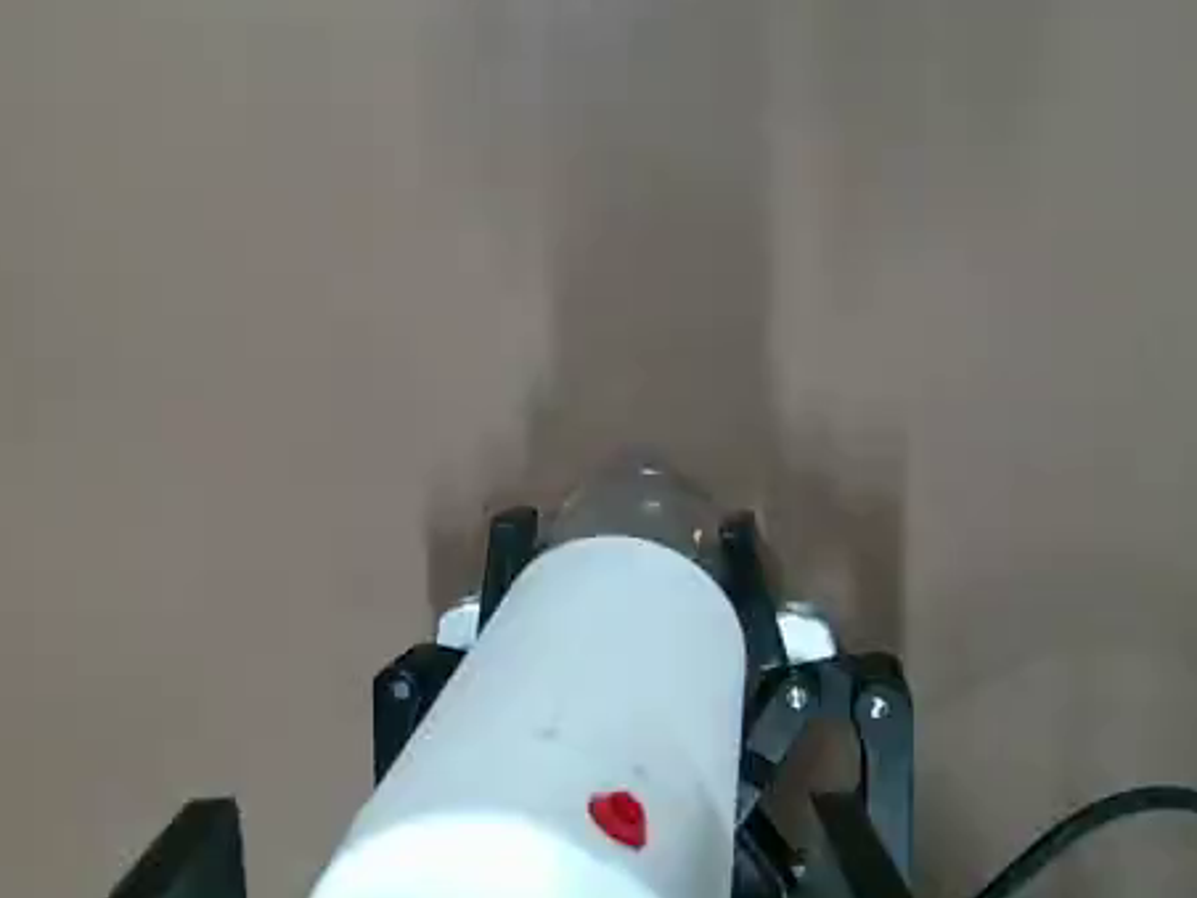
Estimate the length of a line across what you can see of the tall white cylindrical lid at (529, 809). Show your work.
True size ≈ 5.6 cm
Endpoints: (372, 799), (732, 823)
Apparent size = √((732 − 372)² + (823 − 799)²) = 361 px
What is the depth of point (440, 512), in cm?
31.5
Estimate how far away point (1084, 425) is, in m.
0.286
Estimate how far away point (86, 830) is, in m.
0.357
